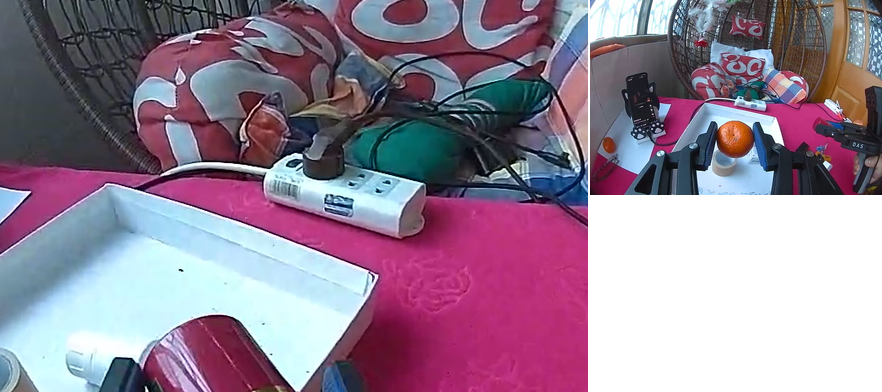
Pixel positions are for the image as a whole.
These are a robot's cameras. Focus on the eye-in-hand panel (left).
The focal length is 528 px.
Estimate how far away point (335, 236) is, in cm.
40.7
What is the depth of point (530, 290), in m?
0.319
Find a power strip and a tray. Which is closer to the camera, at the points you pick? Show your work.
Power strip: at (344, 191), depth ≈ 40.1 cm
Tray: at (357, 315), depth ≈ 28.6 cm
Compare the depths: 28.6 < 40.1
Closer to the camera: tray
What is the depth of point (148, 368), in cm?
11.8
